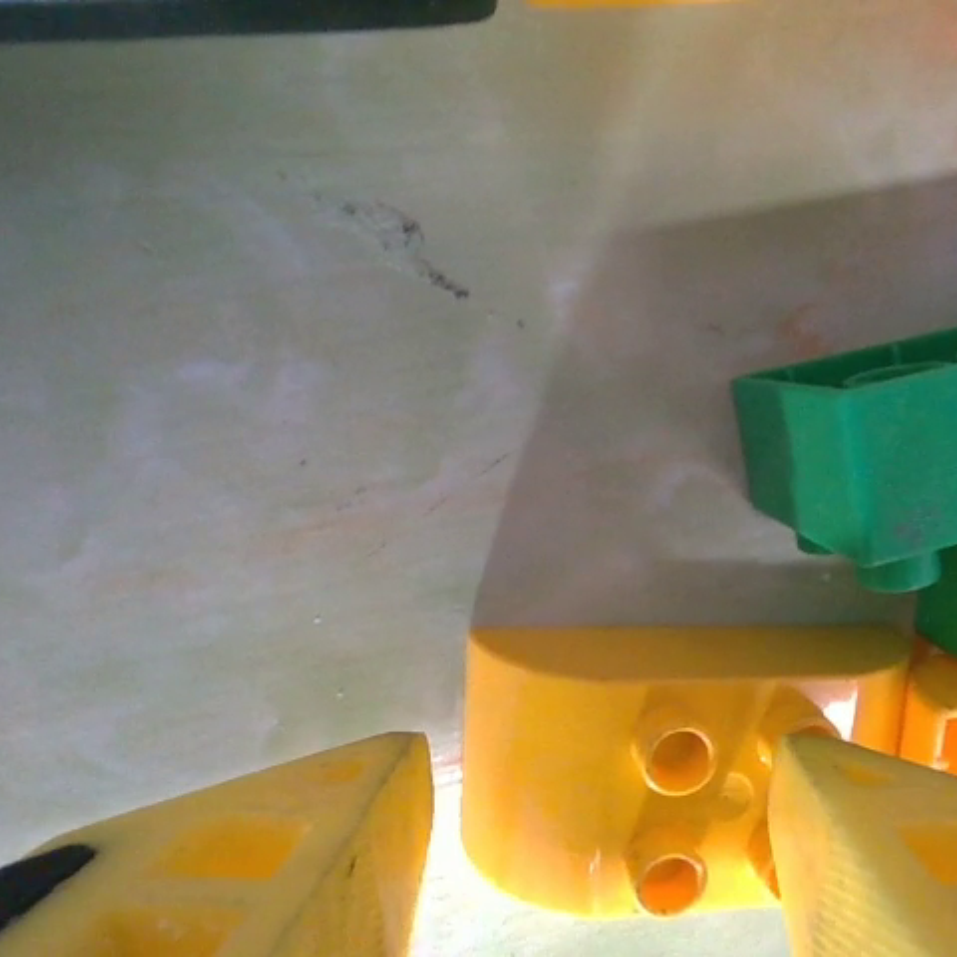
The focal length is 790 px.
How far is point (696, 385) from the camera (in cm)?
10.8
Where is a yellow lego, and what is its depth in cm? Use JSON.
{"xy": [619, 746], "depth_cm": 9.3}
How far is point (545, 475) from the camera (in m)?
0.11
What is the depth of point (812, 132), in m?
0.10
